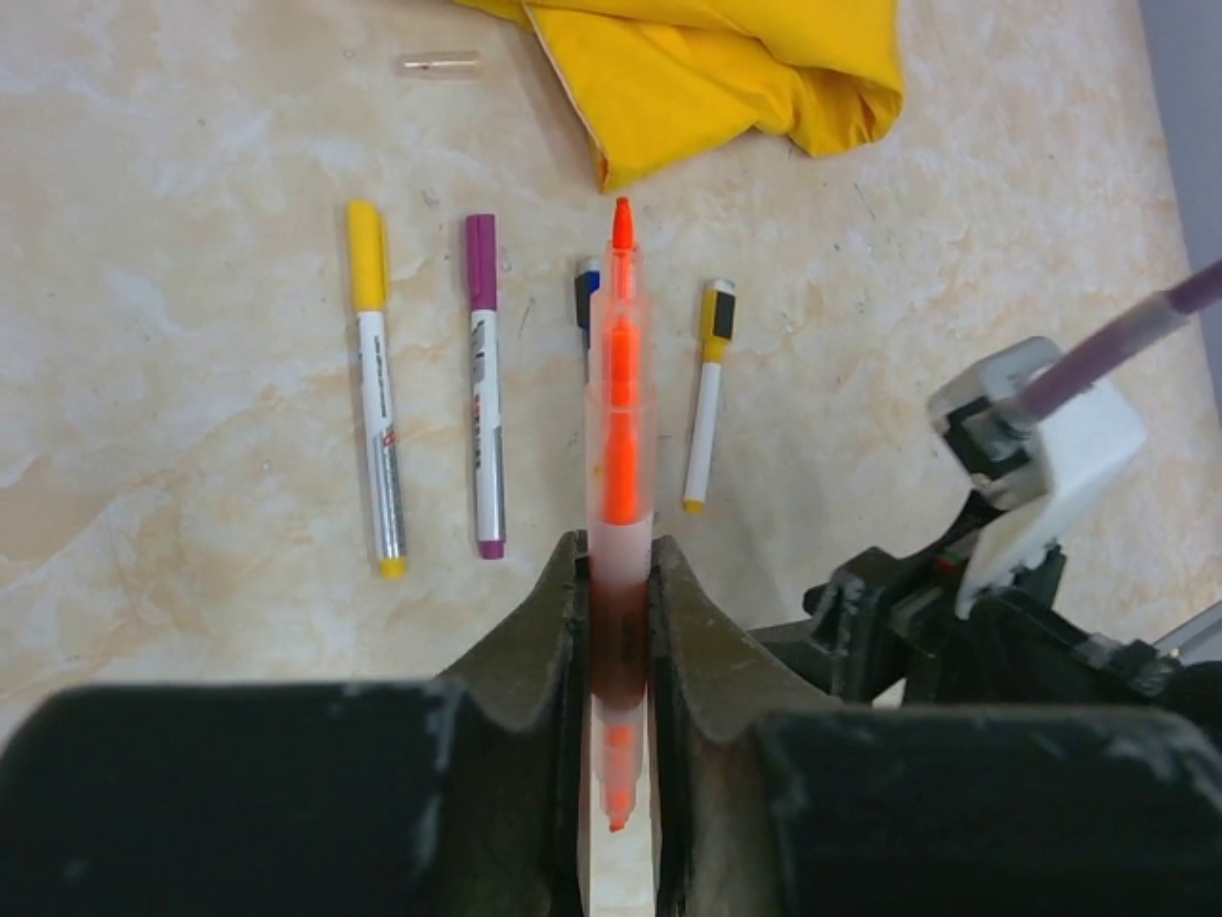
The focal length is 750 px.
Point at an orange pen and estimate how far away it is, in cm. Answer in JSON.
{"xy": [621, 405], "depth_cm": 9.8}
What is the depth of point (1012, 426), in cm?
19.5
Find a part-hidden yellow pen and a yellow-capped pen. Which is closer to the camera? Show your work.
Part-hidden yellow pen: at (367, 234), depth ~ 27.8 cm
Yellow-capped pen: at (718, 300), depth ~ 35.3 cm
Depths: 27.8 < 35.3
Closer to the camera: part-hidden yellow pen
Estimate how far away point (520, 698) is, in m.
0.074
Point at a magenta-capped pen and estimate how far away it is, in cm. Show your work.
Location: (482, 228)
Edges: (479, 214), (491, 558)
Apparent size = sqrt((491 - 479)**2 + (558 - 214)**2) = 344 px
Real size ~ 13.8 cm
Depth = focal length * real size / apparent size = 750 * 13.8 / 344 = 30.1 cm
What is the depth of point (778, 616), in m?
0.372
